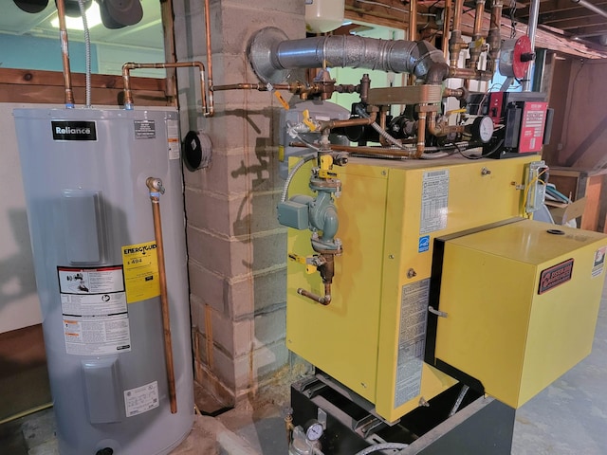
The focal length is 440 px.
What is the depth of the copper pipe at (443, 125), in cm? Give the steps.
Edges: (426, 113), (461, 131)
Real span: about 9.7 cm
Span in the image = sqrt((461 - 426)^2 + (131 - 113)^2) = 39 px
Distance = focal length * real span / span in the image = 440 * 9.7 / 39 = 109.4 cm
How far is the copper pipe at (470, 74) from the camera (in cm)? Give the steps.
Edges: (449, 71), (492, 76)
Real span: about 12.3 cm
Span in the image = sqrt((492 - 449)^2 + (76 - 71)^2) = 43 px
Distance = focal length * real span / span in the image = 440 * 12.3 / 43 = 125.9 cm
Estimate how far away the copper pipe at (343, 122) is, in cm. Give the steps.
Edges: (318, 127), (376, 117)
Real span: about 14.6 cm
Span in the image = sqrt((376 - 318)^2 + (127 - 117)^2) = 59 px
Distance = focal length * real span / span in the image = 440 * 14.6 / 59 = 108.9 cm
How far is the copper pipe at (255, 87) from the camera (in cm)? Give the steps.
Edges: (210, 87), (291, 87)
Real span: about 25.9 cm
Span in the image = 291 - 210 = 81 px
Distance = focal length * real span / span in the image = 440 * 25.9 / 81 = 140.7 cm
